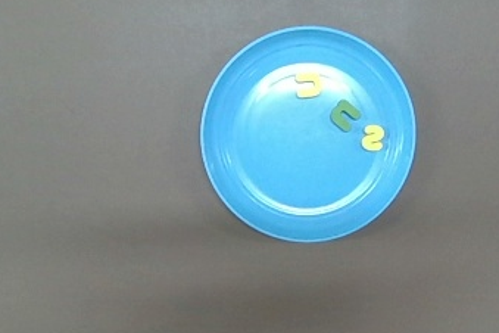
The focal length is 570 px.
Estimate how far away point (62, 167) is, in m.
0.549
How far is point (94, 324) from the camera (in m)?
0.577
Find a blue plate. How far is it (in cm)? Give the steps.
Pixel: (309, 121)
Edge pixels: (200, 134), (415, 134)
Apparent span = 415 - 200 = 215 px
True span ≈ 19.8 cm
Distance = focal length · true span / apparent span = 570 · 19.8 / 215 = 52.5 cm
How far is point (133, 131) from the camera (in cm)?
54.4
